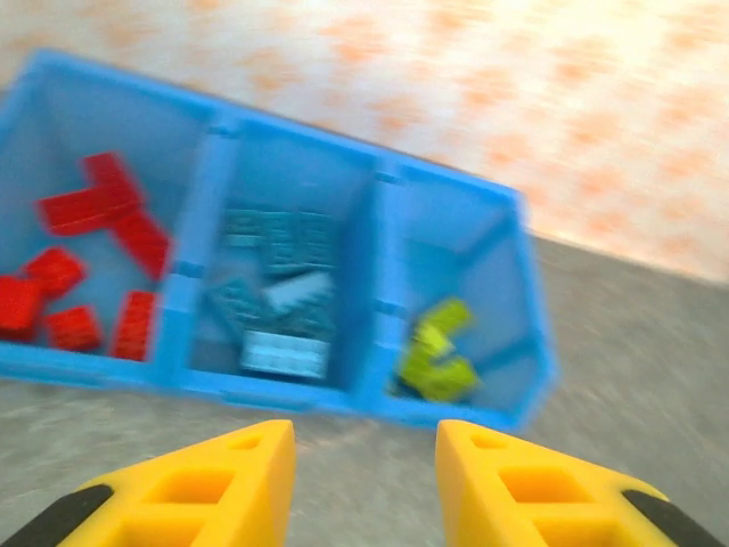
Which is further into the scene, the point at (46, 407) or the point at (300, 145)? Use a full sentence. As for the point at (46, 407) and the point at (300, 145), the farther away is the point at (300, 145).
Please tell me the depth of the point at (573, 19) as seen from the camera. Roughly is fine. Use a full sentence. The distance between the camera and the point at (573, 19) comes out to 40 cm.
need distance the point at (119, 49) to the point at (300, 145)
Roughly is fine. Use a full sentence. The 3D distance between the point at (119, 49) and the point at (300, 145) comes to 21 cm.
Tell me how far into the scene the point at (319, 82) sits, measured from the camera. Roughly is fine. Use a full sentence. Along the camera's viewing axis, the point at (319, 82) is 46 cm out.
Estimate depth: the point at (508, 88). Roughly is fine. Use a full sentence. The point at (508, 88) is at a depth of 47 cm.
